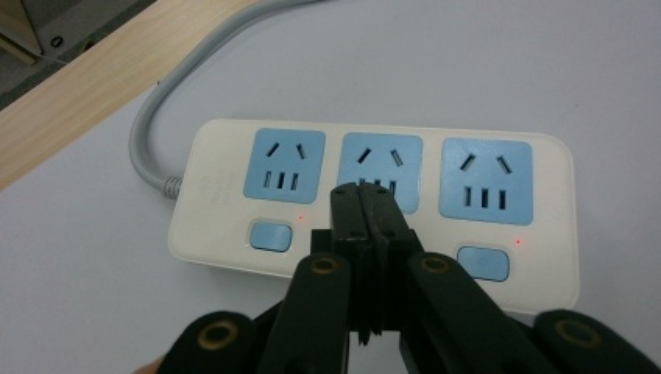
> please estimate depth for the point at [373, 346]
(in centimetres)
About 14.5 cm
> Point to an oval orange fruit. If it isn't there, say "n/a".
n/a
> Is the camera closer to the point at [155, 201] than to the point at [594, 162]? Yes or no?
No
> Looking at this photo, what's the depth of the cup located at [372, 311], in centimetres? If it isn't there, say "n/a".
n/a
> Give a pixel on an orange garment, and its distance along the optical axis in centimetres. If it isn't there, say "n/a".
n/a
